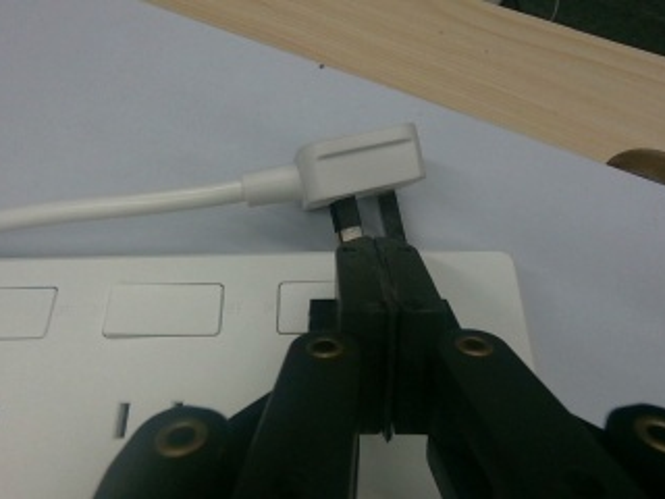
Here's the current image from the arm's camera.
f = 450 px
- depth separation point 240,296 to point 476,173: 4.5 centimetres
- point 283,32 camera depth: 22.6 centimetres
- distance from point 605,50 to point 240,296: 21.6 centimetres
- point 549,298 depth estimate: 14.0 centimetres
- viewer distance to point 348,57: 21.9 centimetres
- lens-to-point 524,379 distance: 6.4 centimetres
